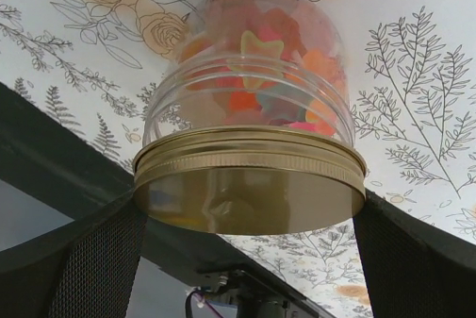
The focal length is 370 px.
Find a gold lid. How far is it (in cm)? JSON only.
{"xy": [256, 179], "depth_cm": 11.1}
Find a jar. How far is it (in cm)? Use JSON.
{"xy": [258, 61], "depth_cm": 12.8}
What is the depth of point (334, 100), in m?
0.14
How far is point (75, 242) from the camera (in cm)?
8.9
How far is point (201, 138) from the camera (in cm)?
10.3
